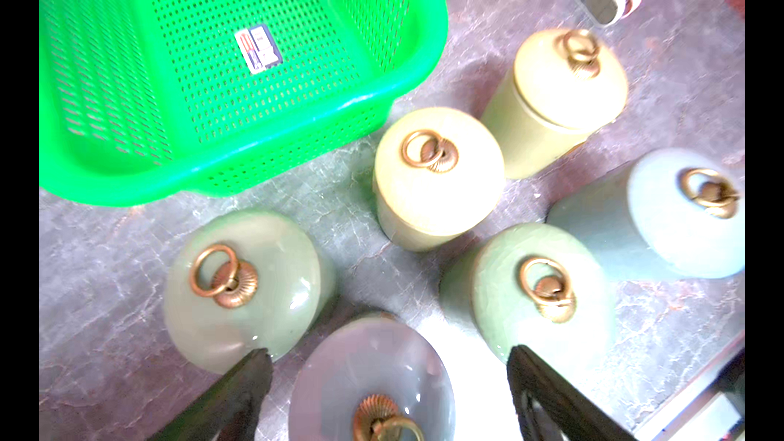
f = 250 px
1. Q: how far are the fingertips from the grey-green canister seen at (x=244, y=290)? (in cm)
approx 7.5 cm
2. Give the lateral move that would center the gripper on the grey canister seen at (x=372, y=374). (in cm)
0.7 cm to the left, approximately.
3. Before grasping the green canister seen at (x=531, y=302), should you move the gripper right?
yes
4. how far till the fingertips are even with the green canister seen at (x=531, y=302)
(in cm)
3.3 cm along the approach axis.
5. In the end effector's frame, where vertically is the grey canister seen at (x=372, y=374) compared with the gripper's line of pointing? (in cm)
About 1.1 cm down.
